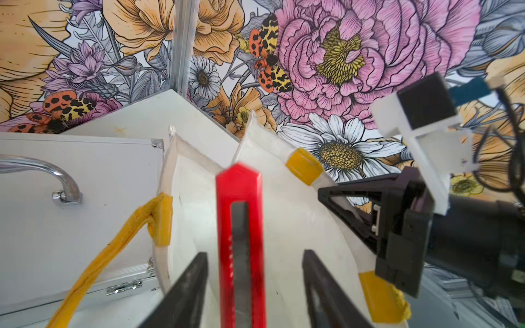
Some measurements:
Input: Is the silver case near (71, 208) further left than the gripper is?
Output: yes
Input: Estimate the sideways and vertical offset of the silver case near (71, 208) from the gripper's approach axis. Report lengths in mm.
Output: left by 185 mm, down by 36 mm
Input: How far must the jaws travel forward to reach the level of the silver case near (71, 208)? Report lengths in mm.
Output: 81 mm
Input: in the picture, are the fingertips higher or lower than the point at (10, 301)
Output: higher
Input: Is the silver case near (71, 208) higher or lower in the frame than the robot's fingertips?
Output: higher
